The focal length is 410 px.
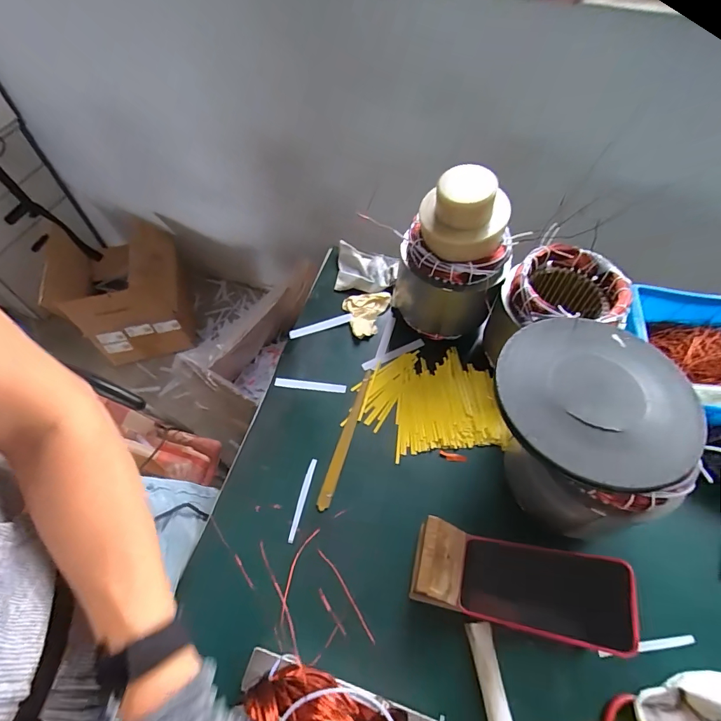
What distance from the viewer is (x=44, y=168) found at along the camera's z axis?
1.291m

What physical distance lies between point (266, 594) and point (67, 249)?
140.4 centimetres

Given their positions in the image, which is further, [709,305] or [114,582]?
[709,305]

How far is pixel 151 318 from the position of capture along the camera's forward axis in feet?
4.092

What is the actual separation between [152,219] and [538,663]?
1.590 meters

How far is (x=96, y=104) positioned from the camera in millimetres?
1239

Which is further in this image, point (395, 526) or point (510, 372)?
point (395, 526)

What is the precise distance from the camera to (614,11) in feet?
2.477

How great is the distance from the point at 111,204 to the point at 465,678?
1.634 m

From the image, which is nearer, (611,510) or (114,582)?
(114,582)

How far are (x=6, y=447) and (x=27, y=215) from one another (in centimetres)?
140.8

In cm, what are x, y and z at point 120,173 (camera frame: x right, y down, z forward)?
(-79.8, -61.9, 135.5)

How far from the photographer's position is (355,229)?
1.263 m

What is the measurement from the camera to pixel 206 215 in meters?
1.421

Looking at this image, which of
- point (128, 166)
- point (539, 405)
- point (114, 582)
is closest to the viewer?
point (114, 582)

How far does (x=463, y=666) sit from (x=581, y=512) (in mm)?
209

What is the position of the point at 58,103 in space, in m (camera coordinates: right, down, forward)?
(-0.914, -0.776, 1.235)

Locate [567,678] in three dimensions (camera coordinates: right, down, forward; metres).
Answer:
(0.218, 0.335, 0.428)

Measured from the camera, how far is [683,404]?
41.3 centimetres

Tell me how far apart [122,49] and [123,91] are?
0.365 ft

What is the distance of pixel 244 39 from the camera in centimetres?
100.7

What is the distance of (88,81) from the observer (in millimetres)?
1197

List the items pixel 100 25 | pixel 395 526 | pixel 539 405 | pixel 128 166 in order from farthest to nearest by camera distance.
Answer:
1. pixel 128 166
2. pixel 100 25
3. pixel 395 526
4. pixel 539 405
